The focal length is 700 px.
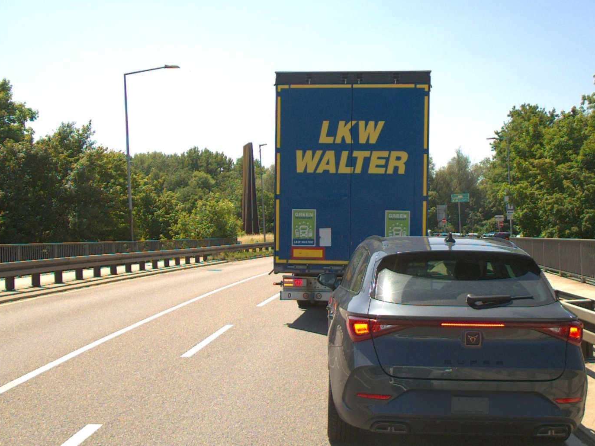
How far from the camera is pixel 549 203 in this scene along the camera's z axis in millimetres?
43164

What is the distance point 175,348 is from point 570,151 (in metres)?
48.0

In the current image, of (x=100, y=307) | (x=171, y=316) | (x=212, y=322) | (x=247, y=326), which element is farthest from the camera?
(x=100, y=307)

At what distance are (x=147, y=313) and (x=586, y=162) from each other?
41.7m

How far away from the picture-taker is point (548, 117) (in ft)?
222

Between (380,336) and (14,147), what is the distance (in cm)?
2921

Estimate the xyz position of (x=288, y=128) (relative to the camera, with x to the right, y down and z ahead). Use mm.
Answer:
(-147, -1508, 11698)

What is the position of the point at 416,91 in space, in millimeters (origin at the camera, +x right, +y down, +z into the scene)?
(1955, -2051, 11378)

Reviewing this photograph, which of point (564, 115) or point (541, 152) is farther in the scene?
point (564, 115)

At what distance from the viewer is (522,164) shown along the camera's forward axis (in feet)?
169

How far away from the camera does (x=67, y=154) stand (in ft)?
110

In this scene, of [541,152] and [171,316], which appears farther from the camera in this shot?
[541,152]

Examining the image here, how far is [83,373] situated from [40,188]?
88.4ft

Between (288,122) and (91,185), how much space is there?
2334 cm

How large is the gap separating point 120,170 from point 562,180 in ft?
96.0

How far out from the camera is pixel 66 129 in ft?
115

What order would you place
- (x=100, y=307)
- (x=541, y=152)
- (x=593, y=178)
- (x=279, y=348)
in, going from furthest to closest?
(x=541, y=152)
(x=593, y=178)
(x=100, y=307)
(x=279, y=348)

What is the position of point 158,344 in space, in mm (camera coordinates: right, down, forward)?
(-1873, 1558, 9487)

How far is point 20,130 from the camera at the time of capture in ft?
120

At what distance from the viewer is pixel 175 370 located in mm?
7577

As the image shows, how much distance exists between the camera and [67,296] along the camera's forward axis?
54.1 ft

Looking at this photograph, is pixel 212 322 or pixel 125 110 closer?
pixel 212 322

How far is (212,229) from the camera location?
144 feet
